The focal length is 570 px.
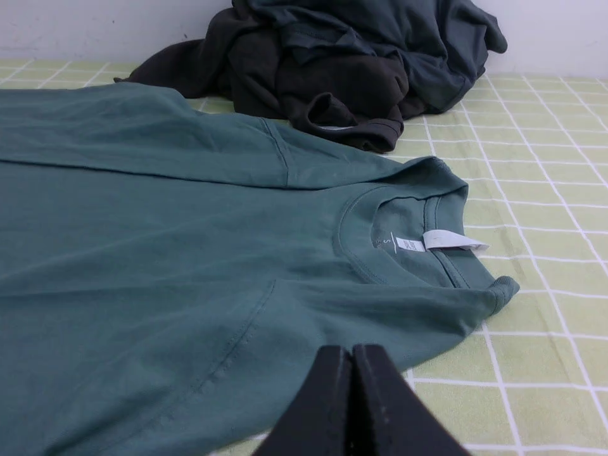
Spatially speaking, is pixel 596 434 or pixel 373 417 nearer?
pixel 373 417

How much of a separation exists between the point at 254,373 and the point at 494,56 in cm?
55.2

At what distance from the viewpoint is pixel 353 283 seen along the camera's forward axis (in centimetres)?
35.9

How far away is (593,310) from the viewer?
34.1 cm

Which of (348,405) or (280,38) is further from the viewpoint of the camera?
(280,38)

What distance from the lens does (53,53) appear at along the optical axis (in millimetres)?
730

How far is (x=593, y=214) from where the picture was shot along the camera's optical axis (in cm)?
43.3

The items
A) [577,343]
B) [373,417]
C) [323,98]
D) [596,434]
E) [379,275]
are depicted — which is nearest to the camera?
[373,417]

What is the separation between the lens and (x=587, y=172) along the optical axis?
49.0 centimetres

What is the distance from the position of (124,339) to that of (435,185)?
262 millimetres

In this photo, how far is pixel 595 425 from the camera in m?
0.270

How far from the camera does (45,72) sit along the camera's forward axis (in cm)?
69.1

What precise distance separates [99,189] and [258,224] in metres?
0.129

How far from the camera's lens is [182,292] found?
35.6cm

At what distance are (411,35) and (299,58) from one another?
117 mm

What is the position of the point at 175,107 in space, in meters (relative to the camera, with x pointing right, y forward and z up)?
(-0.107, 0.490, 0.101)

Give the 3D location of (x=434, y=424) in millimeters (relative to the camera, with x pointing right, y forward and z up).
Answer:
(19, 83, -29)

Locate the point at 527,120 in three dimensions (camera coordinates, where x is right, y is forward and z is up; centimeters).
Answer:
(23.1, 58.5, 11.1)

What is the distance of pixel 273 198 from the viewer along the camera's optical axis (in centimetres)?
44.1

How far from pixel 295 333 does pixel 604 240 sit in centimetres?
23.8

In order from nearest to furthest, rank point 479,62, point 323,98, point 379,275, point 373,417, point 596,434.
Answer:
point 373,417, point 596,434, point 379,275, point 323,98, point 479,62

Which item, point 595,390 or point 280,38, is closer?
point 595,390

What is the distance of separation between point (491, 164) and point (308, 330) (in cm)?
26.4
